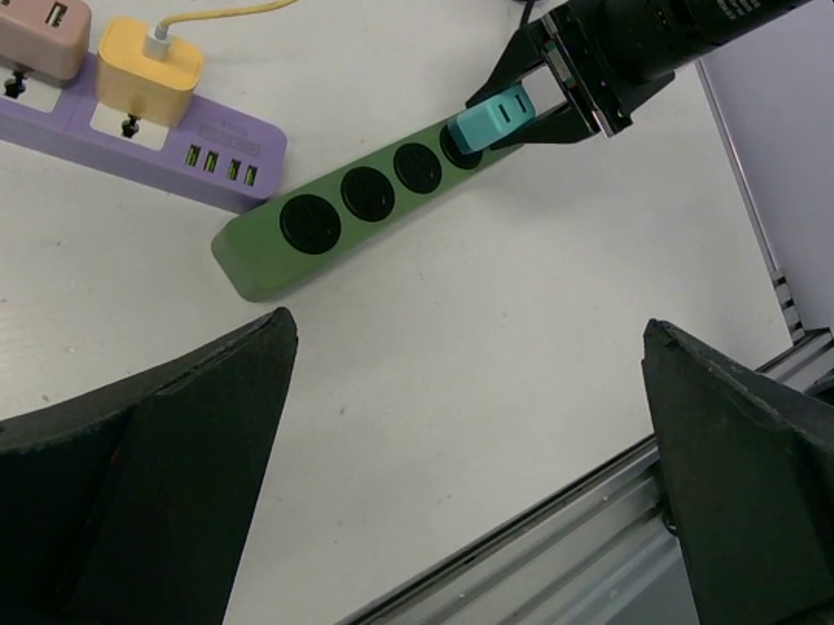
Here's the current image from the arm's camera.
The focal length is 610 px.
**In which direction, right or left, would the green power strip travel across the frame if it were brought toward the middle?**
right

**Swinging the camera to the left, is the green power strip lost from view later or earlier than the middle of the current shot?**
later

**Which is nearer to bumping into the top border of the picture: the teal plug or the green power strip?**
the teal plug

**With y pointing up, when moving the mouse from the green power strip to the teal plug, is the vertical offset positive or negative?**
positive

